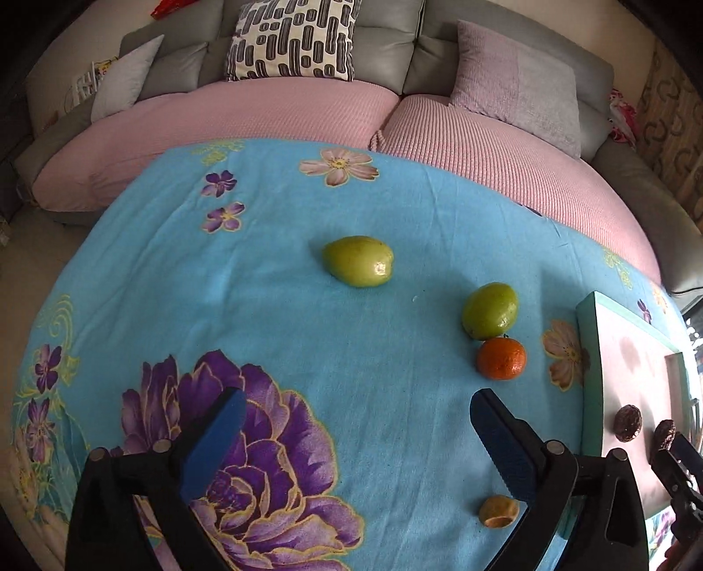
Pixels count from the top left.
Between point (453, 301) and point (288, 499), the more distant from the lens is point (453, 301).
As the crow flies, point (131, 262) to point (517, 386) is 35 cm.
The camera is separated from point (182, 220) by 22 cm.
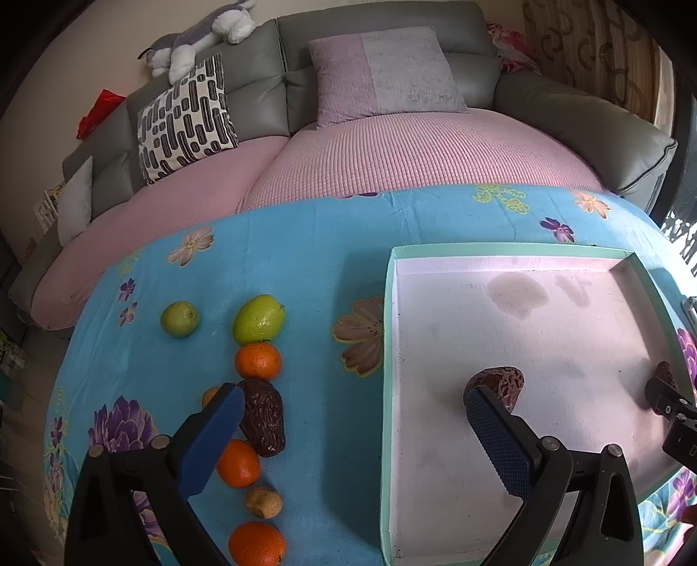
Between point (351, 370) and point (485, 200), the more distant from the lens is point (485, 200).
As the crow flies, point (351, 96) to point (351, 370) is 66 cm.
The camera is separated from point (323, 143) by 48 cm.
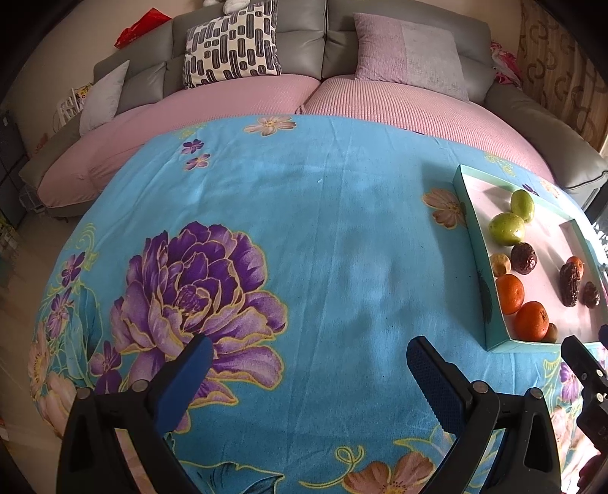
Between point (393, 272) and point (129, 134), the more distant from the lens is point (129, 134).
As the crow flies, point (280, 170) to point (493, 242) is 27 cm.
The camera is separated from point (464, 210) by 22 cm.
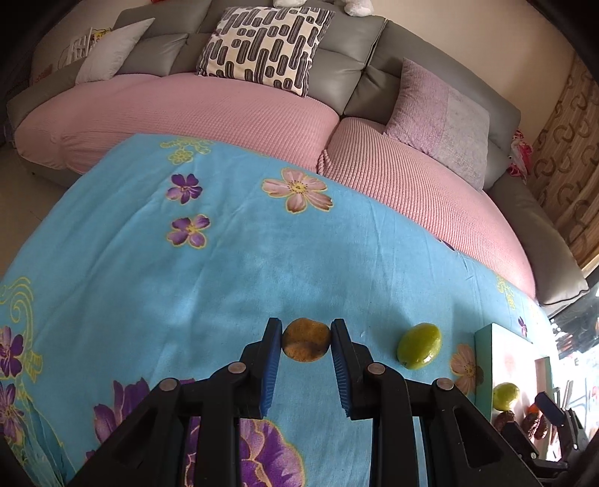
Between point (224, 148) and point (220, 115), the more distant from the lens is point (220, 115).
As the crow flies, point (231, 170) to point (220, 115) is 21 cm.
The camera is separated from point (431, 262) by 28 cm.
